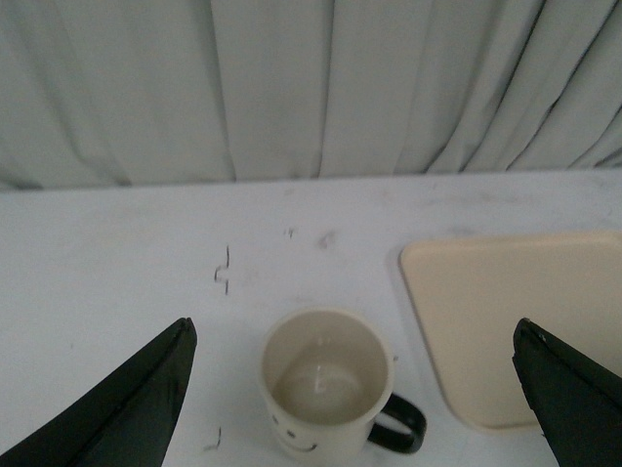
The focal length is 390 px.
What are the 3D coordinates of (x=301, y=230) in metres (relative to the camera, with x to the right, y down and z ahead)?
(-0.012, -0.004, 0.490)

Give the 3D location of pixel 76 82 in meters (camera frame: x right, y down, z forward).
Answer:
(-0.251, -0.162, 0.415)

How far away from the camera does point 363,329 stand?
0.949ft

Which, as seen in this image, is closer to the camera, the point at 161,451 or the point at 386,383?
the point at 161,451

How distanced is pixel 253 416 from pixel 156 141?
0.34 metres

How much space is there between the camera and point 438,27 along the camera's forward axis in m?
0.41

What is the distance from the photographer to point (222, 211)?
51.2 centimetres

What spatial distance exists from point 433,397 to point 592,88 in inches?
16.47

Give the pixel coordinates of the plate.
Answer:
[514,319]

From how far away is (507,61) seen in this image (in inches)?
17.37

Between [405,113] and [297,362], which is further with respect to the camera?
[405,113]

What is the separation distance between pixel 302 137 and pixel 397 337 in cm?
26.7

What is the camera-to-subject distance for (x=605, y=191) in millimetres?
566

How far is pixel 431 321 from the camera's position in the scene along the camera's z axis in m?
0.39

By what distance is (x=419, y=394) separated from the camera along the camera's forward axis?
33.5cm

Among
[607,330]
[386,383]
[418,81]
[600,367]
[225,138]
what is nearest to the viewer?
[600,367]

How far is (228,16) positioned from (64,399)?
37.5cm

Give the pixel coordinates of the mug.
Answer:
(322, 383)

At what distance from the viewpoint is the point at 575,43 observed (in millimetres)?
422
